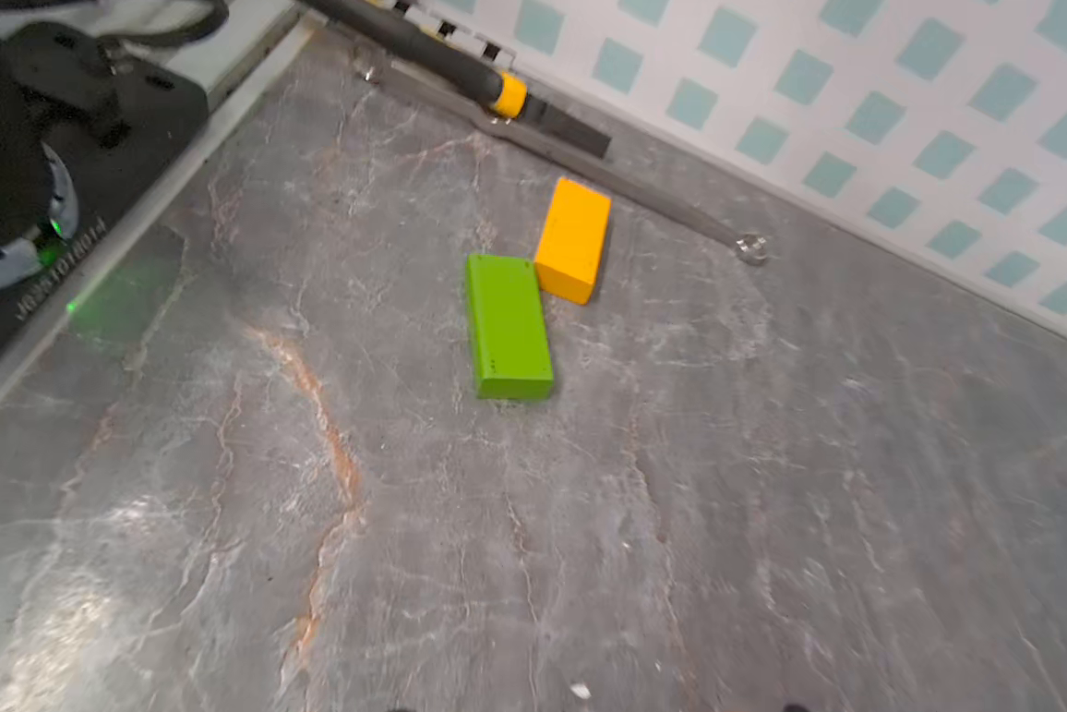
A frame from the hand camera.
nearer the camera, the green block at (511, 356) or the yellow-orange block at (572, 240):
the green block
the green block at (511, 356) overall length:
62 mm
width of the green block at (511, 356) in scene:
31 mm
